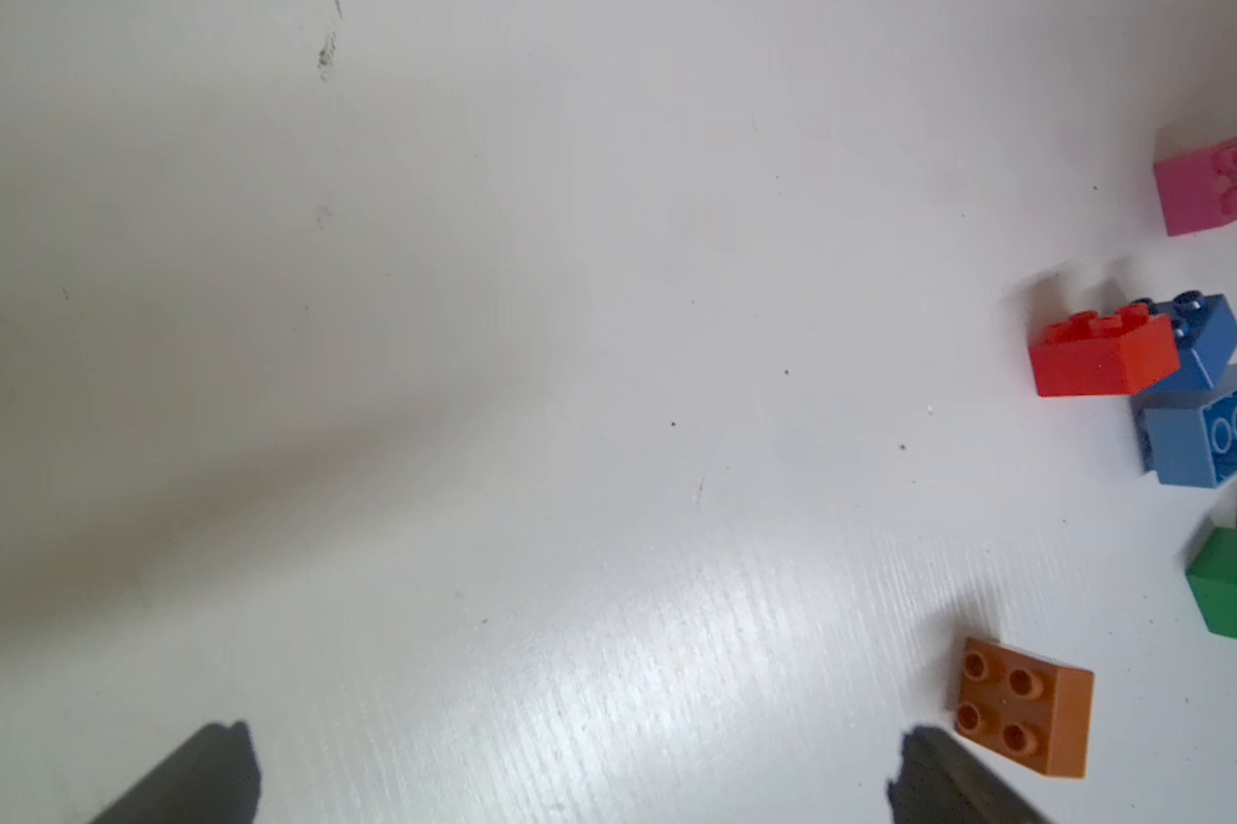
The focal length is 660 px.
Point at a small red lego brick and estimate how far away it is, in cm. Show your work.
Pixel: (1095, 356)
Edges: (1098, 314), (1110, 394)
Size in pixels = √((1110 − 1098)² + (394 − 314)²) = 81 px
Real size ≈ 2.7 cm
Distance = focal length × real size ÷ size in pixels = 660 × 2.7 ÷ 81 = 22.0 cm
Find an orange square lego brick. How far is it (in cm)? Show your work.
Pixel: (1022, 710)
Edges: (1009, 758), (1039, 659)
Size in pixels = √((1039 − 1009)² + (758 − 659)²) = 103 px
Real size ≈ 3.3 cm
Distance = focal length × real size ÷ size in pixels = 660 × 3.3 ÷ 103 = 21.1 cm
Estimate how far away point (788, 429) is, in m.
0.208
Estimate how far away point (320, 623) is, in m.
0.155
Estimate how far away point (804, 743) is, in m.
0.207
